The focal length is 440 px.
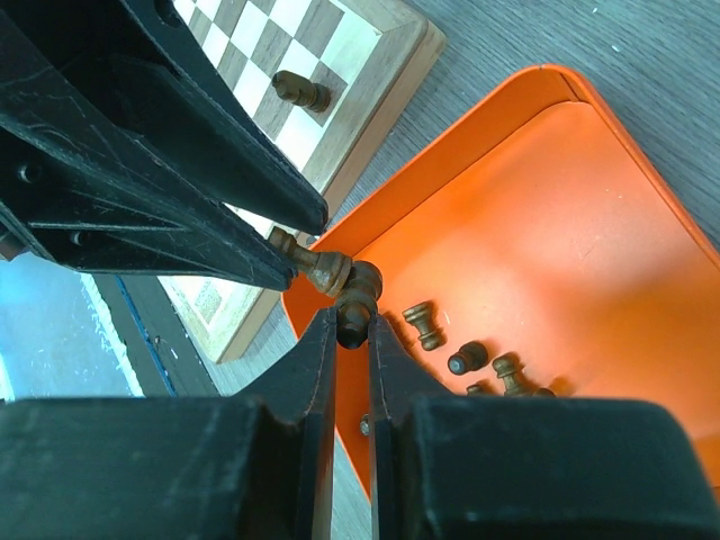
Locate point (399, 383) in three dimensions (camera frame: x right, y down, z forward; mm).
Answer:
(8, 22, 87)

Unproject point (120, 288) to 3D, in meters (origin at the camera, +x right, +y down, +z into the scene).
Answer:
(-0.263, 0.021, 0.478)

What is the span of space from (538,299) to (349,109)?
0.152m

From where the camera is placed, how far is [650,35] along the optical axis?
0.193 metres

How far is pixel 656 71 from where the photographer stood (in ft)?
0.631

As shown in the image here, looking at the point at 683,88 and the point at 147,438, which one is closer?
the point at 147,438

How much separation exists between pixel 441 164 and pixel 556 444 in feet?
0.655

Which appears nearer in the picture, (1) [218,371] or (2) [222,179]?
(2) [222,179]

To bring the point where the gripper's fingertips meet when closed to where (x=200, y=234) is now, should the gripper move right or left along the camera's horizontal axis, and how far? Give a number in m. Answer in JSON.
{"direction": "left", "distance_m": 0.046}

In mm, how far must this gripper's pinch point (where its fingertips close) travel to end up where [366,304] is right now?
10

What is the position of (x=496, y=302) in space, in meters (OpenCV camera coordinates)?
(0.073, 0.018, 0.237)

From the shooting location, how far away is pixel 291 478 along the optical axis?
5.5 centimetres

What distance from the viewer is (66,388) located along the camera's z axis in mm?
574

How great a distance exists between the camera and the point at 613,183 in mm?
202

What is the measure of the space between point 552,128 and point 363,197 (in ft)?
0.391

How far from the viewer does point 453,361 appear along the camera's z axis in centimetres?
22.6

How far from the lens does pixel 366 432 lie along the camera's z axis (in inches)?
9.29

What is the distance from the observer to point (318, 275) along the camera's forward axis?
6.11 inches

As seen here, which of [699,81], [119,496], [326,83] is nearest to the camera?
[119,496]

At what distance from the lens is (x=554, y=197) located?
0.217 meters

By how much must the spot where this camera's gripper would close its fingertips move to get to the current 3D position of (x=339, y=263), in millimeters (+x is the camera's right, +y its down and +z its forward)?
(-5, -20, 6)

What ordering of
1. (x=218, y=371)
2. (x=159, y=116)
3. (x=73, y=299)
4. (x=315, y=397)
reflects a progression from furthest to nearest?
(x=73, y=299)
(x=218, y=371)
(x=159, y=116)
(x=315, y=397)

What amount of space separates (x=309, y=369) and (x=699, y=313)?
18.0cm

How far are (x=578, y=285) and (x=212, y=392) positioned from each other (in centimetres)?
31.8

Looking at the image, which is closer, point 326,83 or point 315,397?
point 315,397

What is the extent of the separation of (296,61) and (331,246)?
0.128 metres

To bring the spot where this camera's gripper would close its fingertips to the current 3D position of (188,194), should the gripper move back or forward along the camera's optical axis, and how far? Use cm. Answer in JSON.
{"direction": "back", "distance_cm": 2.6}
